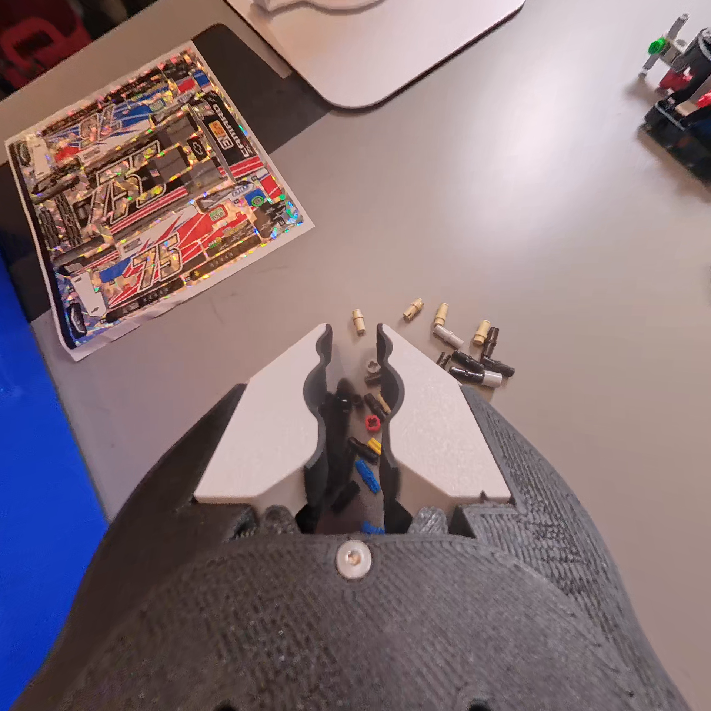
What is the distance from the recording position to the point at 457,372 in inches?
5.82

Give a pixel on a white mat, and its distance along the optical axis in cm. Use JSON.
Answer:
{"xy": [384, 46], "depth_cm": 20.6}

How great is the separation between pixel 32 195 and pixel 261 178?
0.549 ft

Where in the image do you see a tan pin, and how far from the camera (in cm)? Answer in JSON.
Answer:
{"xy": [358, 321], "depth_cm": 16.1}

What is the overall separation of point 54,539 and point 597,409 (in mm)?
247

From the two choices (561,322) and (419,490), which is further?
(561,322)

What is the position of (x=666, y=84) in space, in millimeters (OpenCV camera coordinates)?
(182, -159, 174)

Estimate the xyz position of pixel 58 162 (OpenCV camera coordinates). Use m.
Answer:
(-0.214, -0.139, 0.215)

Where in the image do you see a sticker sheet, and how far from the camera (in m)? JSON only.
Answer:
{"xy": [154, 200], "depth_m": 0.199}

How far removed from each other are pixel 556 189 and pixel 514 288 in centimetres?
6.8

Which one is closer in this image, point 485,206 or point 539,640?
point 539,640

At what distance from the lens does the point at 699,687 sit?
0.115 metres

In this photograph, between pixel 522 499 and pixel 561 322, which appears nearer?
pixel 522 499

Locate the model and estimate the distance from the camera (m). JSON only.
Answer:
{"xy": [684, 96], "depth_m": 0.166}

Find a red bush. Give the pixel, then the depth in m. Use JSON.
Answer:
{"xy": [372, 422], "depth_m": 0.149}

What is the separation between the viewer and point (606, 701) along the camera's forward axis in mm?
37

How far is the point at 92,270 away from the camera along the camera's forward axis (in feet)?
0.623

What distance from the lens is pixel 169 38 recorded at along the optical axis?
0.236 m

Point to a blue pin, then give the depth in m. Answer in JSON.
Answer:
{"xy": [367, 475], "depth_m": 0.141}

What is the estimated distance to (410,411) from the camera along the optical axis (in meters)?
0.086

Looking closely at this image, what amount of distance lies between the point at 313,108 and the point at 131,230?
14.7cm

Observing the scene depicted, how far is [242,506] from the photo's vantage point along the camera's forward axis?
62 mm

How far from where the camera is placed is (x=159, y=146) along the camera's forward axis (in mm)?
210
